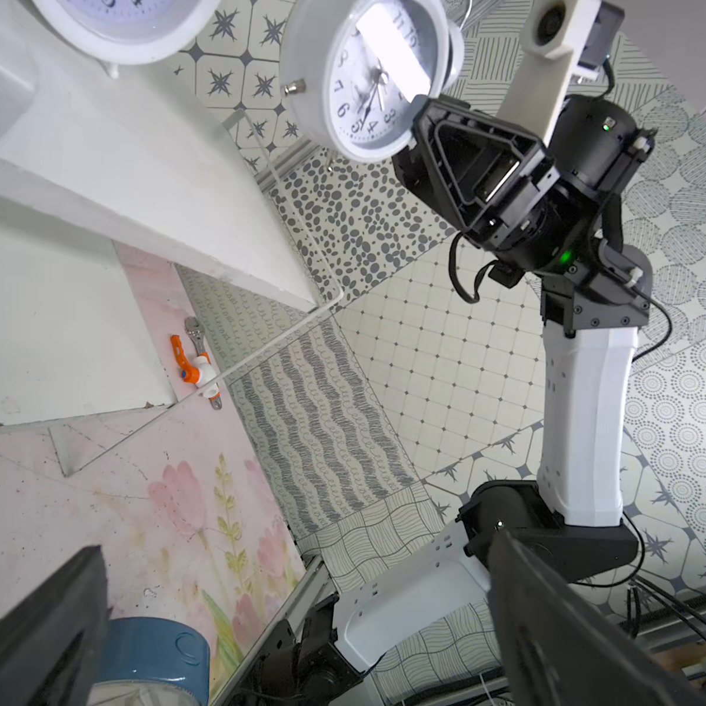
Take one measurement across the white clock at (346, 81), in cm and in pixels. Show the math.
True span ≈ 9.1 cm
Edges: (282, 81), (445, 81)
Apparent span = 445 − 282 = 163 px
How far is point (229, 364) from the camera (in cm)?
95.1
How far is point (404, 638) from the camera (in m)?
0.436
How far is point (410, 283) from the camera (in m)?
0.791
